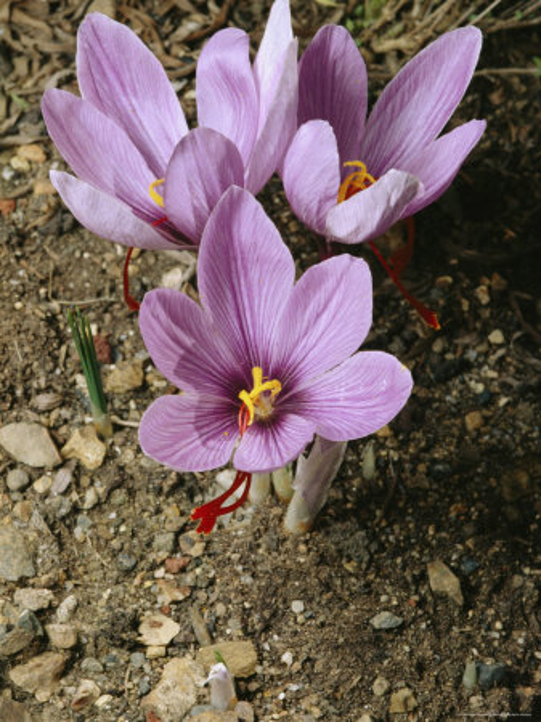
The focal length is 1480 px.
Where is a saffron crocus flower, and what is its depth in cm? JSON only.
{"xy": [262, 355], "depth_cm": 27.6}
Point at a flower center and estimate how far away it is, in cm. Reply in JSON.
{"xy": [257, 400], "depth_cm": 27.1}
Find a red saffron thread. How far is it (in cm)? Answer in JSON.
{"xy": [127, 284], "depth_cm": 28.8}
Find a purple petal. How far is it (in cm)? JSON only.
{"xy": [244, 278], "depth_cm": 26.6}
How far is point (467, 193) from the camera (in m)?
0.379
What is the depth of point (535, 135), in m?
0.387
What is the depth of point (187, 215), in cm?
25.9
